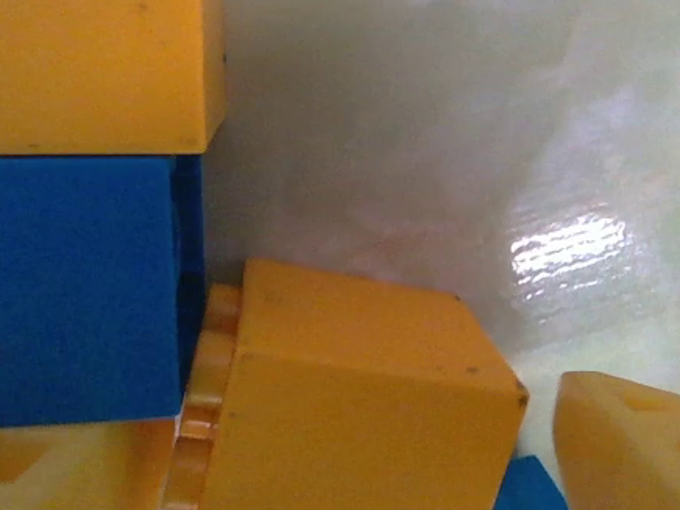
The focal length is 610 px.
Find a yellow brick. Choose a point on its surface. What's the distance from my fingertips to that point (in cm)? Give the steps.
Where the fingertips would meet: pixel (362, 362), depth ~ 9.5 cm
Yellow brick: pixel (340, 390), depth ~ 7.2 cm
Ahead = object depth - fingertip depth = 7.2 - 9.5 = -2.3 cm
Right of the fingertips ~ -0.3 cm
Down from the fingertips ~ -0.4 cm
Total distance = sqrt(ahead**2 + right**2 + down**2) = sqrt((-2.3)**2 + (-0.3)**2 + (-0.4)**2) = 2.4 cm
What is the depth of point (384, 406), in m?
0.073
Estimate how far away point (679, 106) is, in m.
0.107
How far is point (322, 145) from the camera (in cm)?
10.0
